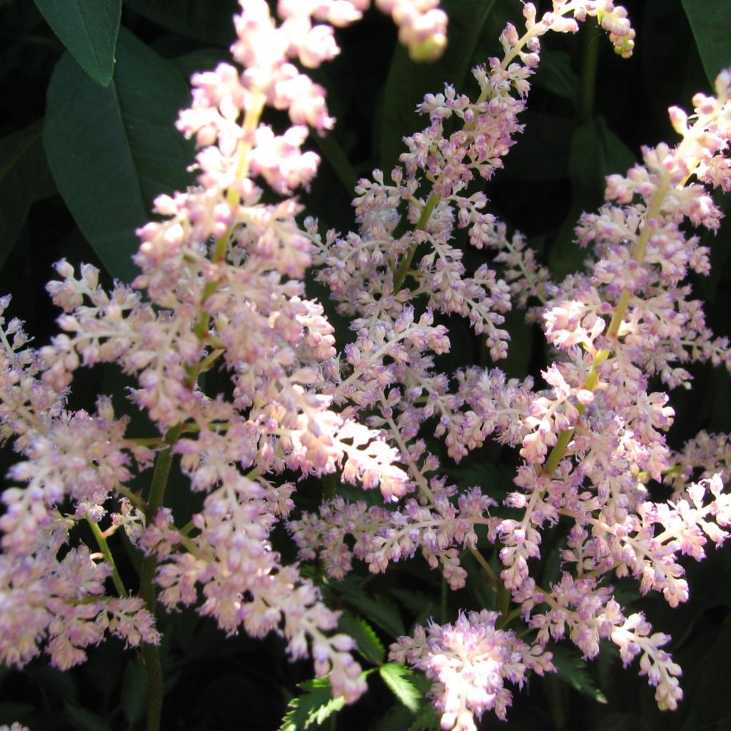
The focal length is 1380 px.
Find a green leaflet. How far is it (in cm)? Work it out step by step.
Location: (116, 148)
Edges: (109, 270), (124, 31)
Apparent span = √((124 - 109)² + (270 - 31)²) = 239 px
Actual span ≈ 8.0 cm
Distance = focal length · actual span / apparent span = 1380 · 8.0 / 239 = 46.2 cm
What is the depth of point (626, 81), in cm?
57.8
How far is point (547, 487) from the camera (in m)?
0.37
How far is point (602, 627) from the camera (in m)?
0.37
